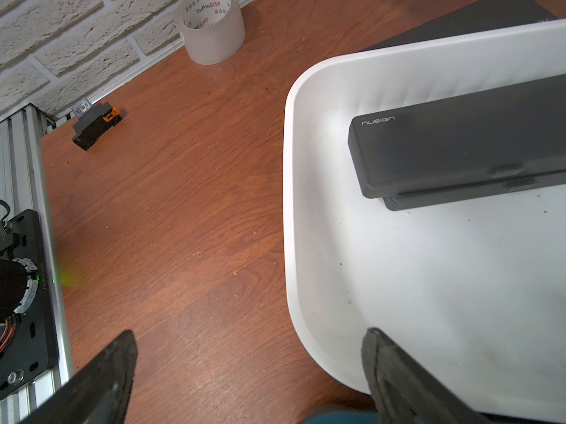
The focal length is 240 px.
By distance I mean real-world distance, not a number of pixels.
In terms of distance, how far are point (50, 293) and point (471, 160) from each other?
44.1 centimetres

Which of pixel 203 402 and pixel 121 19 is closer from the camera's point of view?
pixel 203 402

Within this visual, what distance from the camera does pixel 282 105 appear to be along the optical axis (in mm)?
309

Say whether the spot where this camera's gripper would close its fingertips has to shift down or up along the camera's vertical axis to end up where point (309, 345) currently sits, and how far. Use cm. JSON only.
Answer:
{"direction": "down", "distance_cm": 2.7}

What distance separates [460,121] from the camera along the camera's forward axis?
21.9 cm

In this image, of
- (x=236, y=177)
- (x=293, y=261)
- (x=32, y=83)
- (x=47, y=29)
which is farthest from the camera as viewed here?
(x=32, y=83)

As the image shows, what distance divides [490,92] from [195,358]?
344mm

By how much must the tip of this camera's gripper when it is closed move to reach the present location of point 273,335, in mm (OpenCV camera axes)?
(2, 57, 126)

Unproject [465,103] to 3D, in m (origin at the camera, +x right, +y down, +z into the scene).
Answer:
(0.153, -0.087, 0.225)

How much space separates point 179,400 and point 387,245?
0.23 meters

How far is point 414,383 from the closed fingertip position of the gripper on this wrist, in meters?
0.05

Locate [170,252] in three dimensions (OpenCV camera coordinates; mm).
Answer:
(-129, 43, 257)

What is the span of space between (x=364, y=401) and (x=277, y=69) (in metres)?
0.36

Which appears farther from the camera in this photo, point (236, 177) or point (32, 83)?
point (32, 83)

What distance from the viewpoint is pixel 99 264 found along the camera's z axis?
25.9 centimetres

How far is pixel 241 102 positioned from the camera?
0.32 m

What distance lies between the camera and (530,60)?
9.35 inches

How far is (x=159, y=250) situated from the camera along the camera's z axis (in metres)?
0.26

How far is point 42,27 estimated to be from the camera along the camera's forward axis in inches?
12.18

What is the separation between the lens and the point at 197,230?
0.862 ft

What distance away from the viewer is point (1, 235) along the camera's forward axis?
26.3 cm

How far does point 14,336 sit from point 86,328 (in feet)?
0.26

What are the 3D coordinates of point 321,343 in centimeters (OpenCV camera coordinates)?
(2.3, 7.8, 15.7)

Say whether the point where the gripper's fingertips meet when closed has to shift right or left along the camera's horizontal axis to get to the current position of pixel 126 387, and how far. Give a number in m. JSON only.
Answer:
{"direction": "left", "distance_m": 0.044}

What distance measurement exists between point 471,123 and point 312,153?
13.0cm

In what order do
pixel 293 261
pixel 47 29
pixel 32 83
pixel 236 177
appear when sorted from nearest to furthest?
1. pixel 293 261
2. pixel 236 177
3. pixel 47 29
4. pixel 32 83
